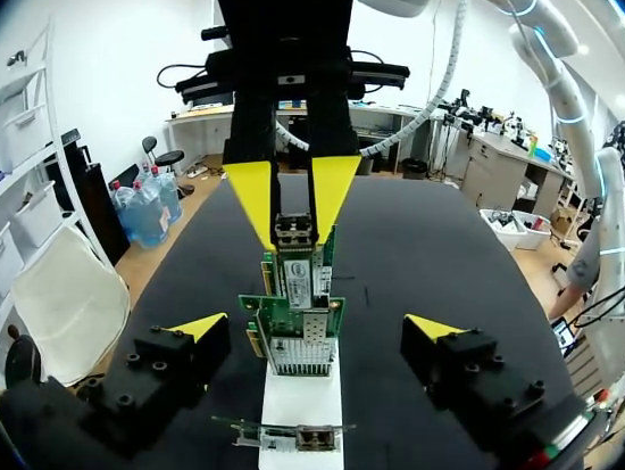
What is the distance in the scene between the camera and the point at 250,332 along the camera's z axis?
0.169 m

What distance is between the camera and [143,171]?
5.501 feet

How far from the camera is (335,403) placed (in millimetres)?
200

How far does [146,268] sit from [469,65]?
3832 millimetres

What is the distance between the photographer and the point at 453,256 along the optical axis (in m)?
0.384

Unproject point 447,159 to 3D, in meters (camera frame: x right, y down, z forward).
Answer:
(1.462, -0.809, 2.210)

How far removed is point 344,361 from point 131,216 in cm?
181.0

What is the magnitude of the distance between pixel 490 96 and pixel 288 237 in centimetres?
339.4

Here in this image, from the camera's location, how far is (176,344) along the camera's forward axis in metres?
0.065

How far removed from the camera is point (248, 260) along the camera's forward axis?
381mm

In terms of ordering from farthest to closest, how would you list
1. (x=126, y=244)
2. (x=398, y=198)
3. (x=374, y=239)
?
(x=126, y=244) > (x=398, y=198) > (x=374, y=239)

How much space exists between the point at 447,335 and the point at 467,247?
415mm

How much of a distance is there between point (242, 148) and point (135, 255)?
1.871 m

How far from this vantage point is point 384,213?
0.497 metres

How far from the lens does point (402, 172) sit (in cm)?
235.5

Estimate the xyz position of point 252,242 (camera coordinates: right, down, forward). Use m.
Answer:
(-0.106, 0.014, 0.414)

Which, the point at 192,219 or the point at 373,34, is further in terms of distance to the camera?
the point at 373,34

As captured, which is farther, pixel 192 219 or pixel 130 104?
pixel 130 104

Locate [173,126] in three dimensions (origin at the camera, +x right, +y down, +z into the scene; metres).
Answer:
(-1.679, -1.289, 2.308)

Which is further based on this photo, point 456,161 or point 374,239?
point 456,161

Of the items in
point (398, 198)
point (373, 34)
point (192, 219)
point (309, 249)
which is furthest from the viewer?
point (373, 34)

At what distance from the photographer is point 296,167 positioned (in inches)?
103.15

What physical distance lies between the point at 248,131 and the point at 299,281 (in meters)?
0.086
